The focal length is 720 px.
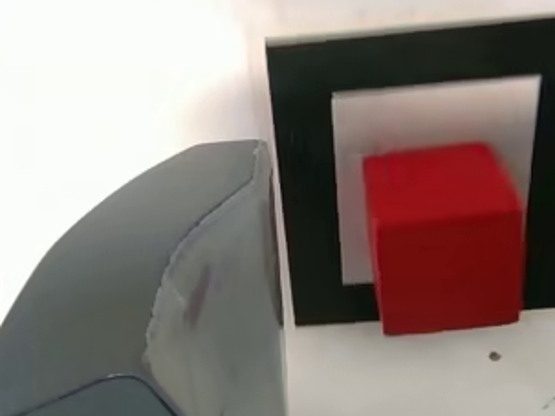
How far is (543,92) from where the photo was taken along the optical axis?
0.704 feet

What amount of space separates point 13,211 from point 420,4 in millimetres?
144

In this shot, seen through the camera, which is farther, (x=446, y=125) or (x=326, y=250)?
(x=326, y=250)

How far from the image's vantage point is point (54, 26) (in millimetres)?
204

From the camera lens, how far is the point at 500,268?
19.9cm

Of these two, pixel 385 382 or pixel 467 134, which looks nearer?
pixel 467 134

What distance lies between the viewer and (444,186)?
0.667 feet

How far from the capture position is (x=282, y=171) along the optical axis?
22.8cm

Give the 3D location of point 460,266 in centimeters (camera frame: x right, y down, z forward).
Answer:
(5.1, 1.6, 19.9)

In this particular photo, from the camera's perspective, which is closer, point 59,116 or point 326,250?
point 59,116

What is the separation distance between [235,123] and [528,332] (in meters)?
0.13

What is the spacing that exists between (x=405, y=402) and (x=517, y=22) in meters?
0.15

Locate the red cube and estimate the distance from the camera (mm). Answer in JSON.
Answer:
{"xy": [444, 233], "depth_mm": 194}

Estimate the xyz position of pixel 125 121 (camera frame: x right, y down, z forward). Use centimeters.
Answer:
(-4.7, -2.6, 21.9)

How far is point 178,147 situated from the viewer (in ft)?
0.73

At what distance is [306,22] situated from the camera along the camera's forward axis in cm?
20.4

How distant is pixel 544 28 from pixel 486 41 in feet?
0.05

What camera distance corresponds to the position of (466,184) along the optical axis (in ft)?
0.66
